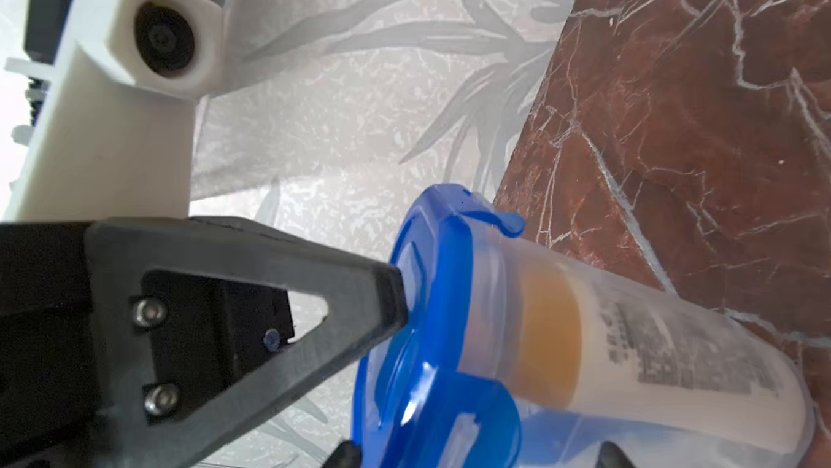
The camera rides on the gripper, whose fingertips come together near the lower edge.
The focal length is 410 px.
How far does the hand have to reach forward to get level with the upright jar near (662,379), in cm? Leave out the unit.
2.7
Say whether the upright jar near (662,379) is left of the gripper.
no
